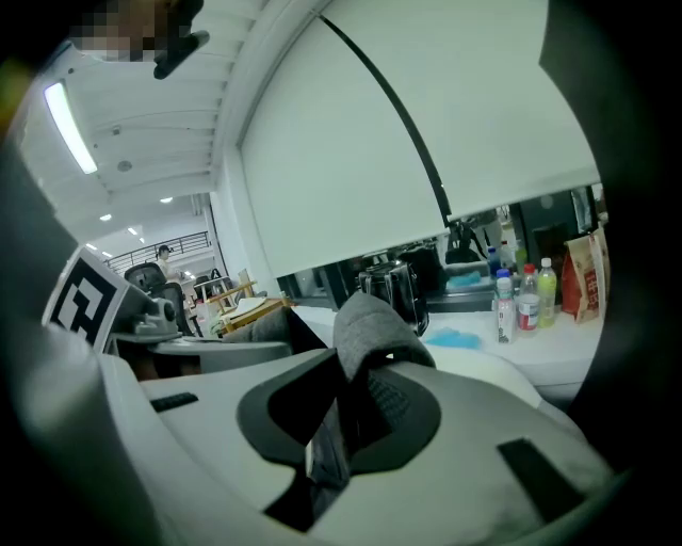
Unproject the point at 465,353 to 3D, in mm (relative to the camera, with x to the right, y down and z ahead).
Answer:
(302, 203, 315)

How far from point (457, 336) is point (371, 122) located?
0.871m

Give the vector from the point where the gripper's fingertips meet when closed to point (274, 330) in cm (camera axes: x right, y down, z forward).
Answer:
(-5.8, 0.3, 3.4)

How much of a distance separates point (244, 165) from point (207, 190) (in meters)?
1.244

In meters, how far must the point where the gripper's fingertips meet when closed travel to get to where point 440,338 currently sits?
0.543

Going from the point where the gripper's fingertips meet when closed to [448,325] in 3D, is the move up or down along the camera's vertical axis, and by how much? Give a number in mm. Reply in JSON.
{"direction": "down", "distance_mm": 162}

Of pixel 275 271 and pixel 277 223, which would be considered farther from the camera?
pixel 275 271

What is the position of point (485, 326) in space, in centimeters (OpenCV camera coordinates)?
(50.4, 19.7, 44.2)

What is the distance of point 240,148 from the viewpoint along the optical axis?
154.0 cm

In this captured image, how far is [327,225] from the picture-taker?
880 mm

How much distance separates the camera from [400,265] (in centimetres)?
59.3

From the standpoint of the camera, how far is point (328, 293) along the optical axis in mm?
1135

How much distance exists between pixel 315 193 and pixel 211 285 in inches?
98.73

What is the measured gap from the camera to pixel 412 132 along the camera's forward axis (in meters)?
0.441

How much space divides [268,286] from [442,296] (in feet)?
5.393

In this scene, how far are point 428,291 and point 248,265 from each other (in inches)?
67.42

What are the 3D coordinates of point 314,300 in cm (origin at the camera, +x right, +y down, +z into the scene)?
(-27.3, 28.6, 155.4)

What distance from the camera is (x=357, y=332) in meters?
0.097

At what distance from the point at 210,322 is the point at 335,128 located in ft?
6.745

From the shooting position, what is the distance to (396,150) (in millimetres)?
505

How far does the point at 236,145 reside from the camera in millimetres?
1509

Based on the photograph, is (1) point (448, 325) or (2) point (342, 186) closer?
(1) point (448, 325)

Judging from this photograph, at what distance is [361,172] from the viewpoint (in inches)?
25.02

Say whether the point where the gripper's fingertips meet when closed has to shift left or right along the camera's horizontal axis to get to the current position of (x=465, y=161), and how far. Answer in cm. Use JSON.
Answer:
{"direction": "right", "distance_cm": 38.9}

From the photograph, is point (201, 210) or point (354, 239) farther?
point (201, 210)

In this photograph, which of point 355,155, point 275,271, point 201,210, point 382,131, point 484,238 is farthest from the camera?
point 201,210

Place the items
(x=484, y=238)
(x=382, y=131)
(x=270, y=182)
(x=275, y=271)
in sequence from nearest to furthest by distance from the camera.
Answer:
(x=382, y=131) → (x=484, y=238) → (x=270, y=182) → (x=275, y=271)
